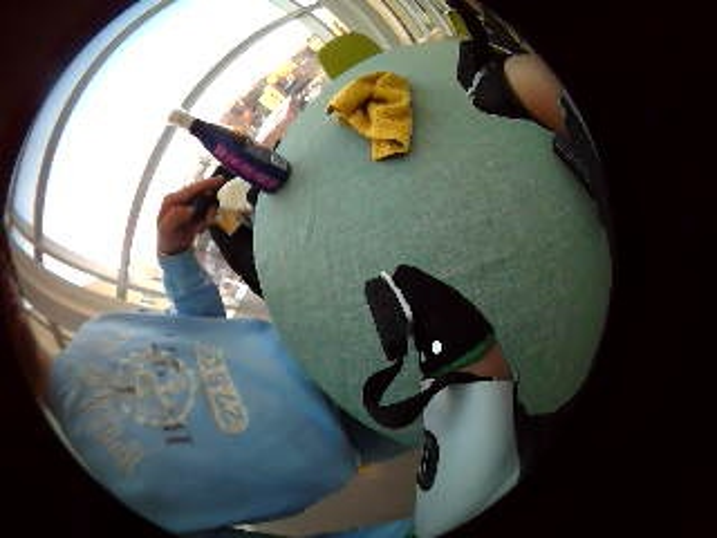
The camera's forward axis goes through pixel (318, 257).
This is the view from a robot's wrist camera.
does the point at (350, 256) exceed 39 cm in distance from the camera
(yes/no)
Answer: No.
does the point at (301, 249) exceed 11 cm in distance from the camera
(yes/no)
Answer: Yes.
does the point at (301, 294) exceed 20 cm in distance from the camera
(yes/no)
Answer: Yes.
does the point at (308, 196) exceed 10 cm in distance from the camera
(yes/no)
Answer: Yes.
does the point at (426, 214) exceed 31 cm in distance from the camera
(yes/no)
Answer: No.
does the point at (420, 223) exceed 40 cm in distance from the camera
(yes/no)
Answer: No.
